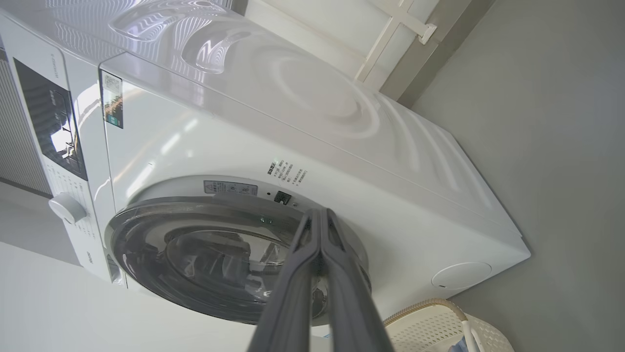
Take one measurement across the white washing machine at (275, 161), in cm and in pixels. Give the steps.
Real size ≈ 83.6 cm
Edges: (41, 161), (469, 161)
Apparent size = 469 - 41 = 428 px
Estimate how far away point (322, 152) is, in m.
0.318
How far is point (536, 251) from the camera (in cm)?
41.1
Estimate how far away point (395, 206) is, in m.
0.328
